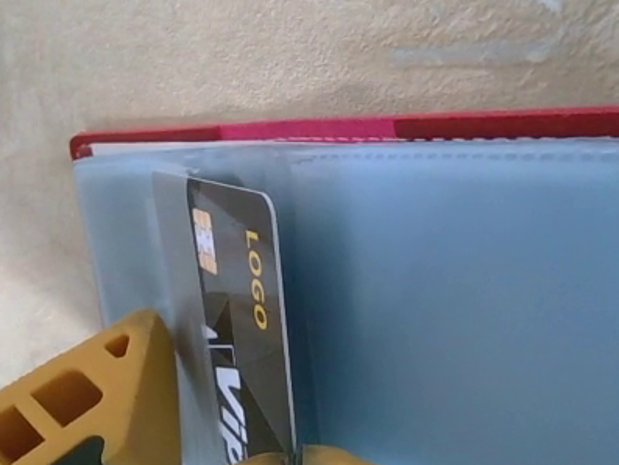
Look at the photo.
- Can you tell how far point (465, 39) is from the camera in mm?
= 82
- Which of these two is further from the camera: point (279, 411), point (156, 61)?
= point (156, 61)
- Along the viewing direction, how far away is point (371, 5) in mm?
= 91
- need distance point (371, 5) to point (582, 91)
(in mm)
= 33
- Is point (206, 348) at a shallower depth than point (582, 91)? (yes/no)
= no
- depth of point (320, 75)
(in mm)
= 101
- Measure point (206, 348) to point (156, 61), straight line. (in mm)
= 62
